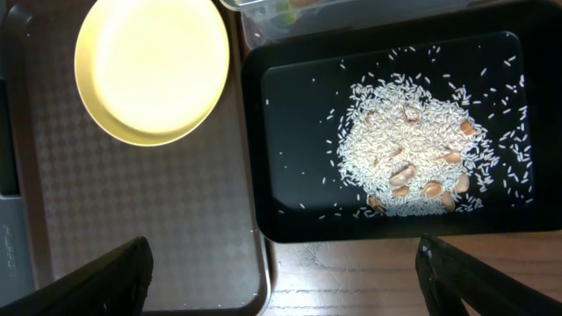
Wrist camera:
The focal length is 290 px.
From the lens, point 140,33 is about 32.5 cm away.
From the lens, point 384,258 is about 28.9 cm away.
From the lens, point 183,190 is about 32.5 cm away.
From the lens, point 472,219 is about 26.2 cm away.
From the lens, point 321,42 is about 26.8 cm away.
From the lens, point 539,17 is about 23.4 cm away.
